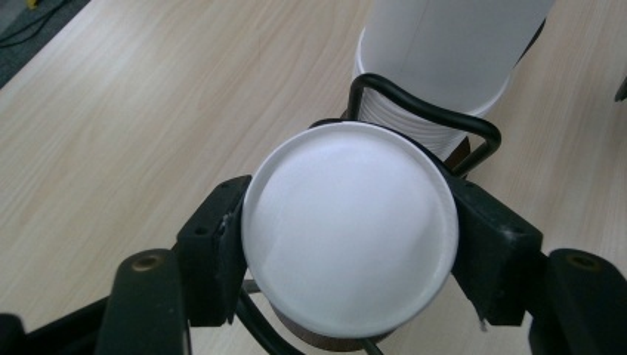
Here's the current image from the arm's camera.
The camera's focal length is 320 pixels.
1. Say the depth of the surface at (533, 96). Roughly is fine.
272 mm
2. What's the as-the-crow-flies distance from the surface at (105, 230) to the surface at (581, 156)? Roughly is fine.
379 mm
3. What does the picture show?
A black gripper holds a round white object above a light wood-grain surface, with a white cup-like object and a bent black rod or wire nearby.
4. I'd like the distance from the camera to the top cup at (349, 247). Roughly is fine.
79 mm
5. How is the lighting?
Fairly even and slightly dim.
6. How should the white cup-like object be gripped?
Gently, to avoid crushing it.
